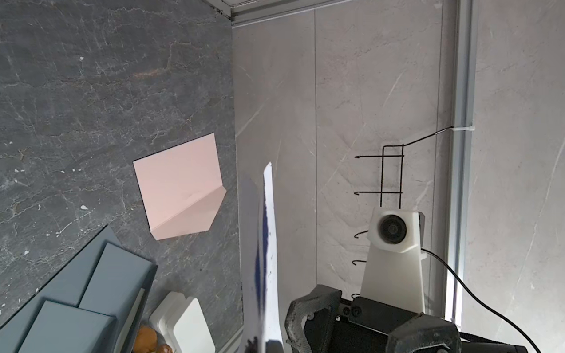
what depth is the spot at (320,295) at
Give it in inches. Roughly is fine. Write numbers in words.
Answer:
Eight inches.
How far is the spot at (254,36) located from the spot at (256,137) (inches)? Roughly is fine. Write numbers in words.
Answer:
Nine inches.
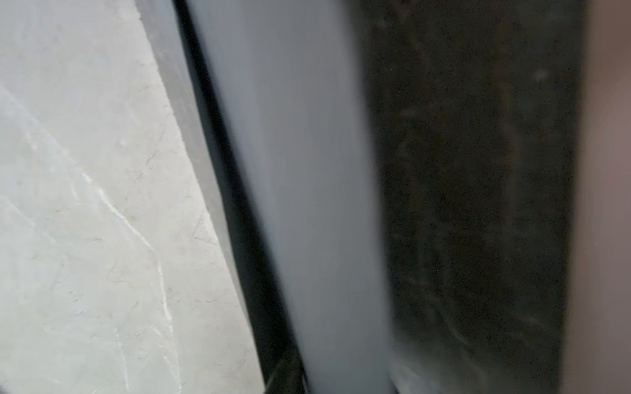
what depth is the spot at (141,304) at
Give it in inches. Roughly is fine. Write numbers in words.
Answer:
Fourteen inches.
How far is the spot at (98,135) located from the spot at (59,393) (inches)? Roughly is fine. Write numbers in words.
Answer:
Ten inches.
